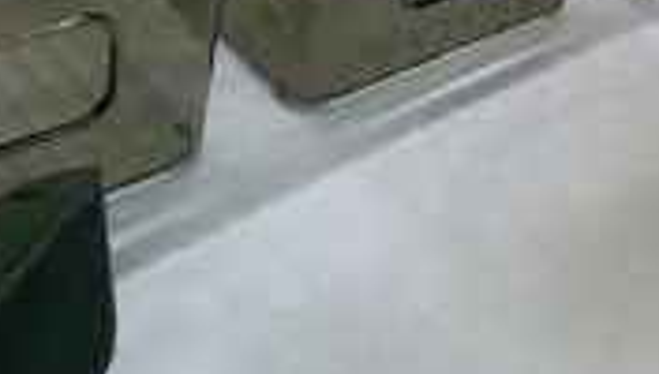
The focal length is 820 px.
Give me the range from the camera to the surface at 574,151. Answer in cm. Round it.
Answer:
Roughly 28 cm
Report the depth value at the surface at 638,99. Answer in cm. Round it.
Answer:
Roughly 31 cm
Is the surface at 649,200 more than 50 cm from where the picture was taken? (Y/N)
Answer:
N
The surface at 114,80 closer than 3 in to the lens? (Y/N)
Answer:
N
